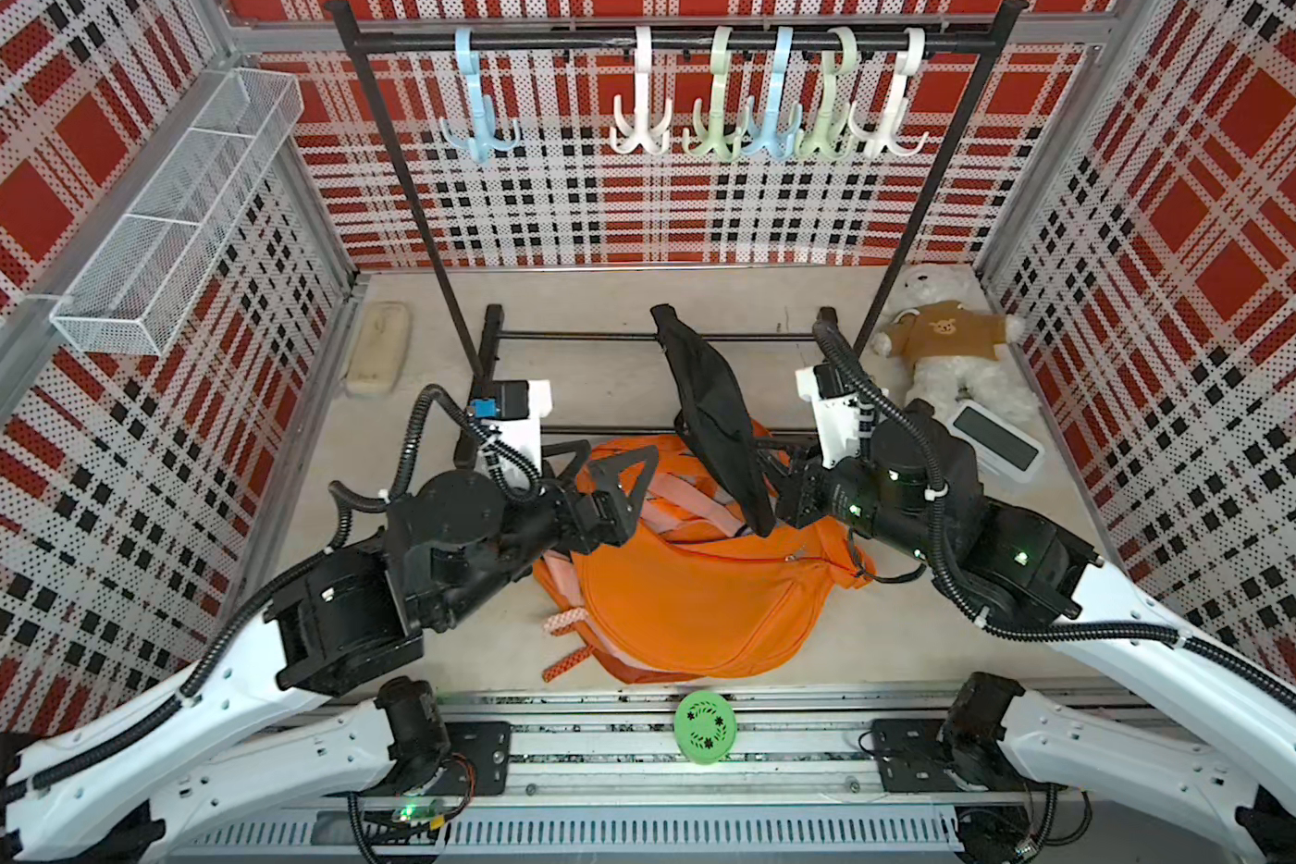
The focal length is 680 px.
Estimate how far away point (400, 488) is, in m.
0.436
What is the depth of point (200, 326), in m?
0.878
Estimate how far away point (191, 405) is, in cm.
85.2
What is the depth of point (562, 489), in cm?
51.3
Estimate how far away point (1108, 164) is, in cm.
96.6
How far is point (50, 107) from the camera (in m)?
0.654
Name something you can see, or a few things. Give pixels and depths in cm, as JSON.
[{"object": "beige glasses case", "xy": [384, 329], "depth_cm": 110.0}, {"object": "white wire basket", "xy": [134, 291], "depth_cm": 69.5}, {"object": "green round disc", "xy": [705, 723], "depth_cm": 73.3}]
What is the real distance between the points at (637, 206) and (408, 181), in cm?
50.3
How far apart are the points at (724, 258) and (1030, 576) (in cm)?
87.8
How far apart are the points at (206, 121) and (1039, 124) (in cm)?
116.2
